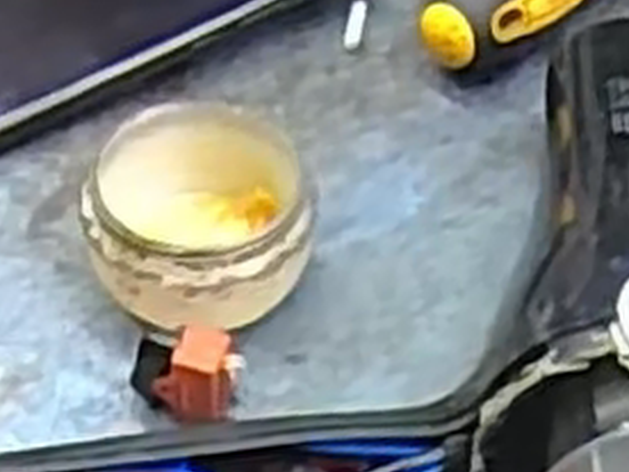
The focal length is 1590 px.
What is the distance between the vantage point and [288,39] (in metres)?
0.535

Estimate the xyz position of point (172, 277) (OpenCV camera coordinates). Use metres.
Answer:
(-0.037, 0.011, 0.416)

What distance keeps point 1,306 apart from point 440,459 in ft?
0.504

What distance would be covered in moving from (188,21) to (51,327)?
120 mm

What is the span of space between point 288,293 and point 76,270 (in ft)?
0.208

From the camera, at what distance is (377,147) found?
50.0 centimetres

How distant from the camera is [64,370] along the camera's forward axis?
433mm

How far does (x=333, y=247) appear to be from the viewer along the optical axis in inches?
18.54

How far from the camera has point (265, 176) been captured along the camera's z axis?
45.9 centimetres

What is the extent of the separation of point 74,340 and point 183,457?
8.9cm

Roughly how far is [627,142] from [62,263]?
0.165m

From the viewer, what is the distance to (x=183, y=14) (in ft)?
1.682

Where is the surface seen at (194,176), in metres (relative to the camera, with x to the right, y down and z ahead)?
(-0.035, -0.017, 0.461)

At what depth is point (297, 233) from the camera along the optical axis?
0.428 meters

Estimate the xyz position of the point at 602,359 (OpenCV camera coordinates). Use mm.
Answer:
(61, 26, 334)

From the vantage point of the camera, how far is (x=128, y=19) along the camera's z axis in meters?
0.517

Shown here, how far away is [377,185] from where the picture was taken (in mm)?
490
